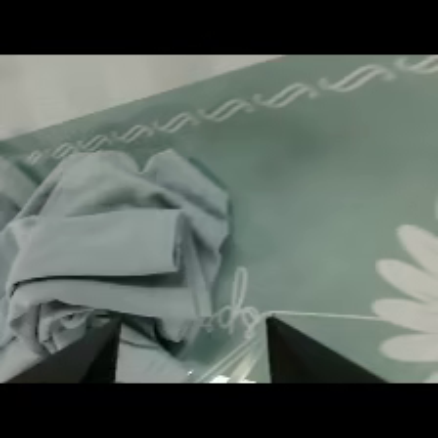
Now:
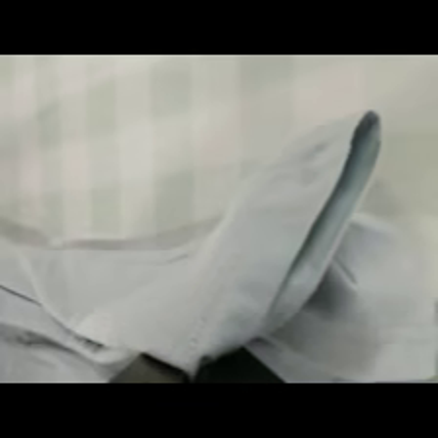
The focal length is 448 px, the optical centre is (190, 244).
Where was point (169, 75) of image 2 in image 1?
out of view
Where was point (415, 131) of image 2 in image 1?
out of view
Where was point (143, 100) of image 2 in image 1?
out of view
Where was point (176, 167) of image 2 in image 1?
out of view
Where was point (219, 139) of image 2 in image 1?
out of view
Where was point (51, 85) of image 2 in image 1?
out of view
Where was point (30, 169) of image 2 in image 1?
out of view
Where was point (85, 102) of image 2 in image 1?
out of view
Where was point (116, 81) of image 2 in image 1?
out of view
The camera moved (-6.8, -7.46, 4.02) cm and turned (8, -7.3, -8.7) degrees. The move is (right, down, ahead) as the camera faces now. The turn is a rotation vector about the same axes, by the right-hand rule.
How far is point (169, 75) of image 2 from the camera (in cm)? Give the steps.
In image 1: out of view, so can't triangulate
Depth ≈ 32.2 cm
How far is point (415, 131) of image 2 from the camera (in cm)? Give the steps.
In image 1: out of view, so can't triangulate
Depth ≈ 21.4 cm
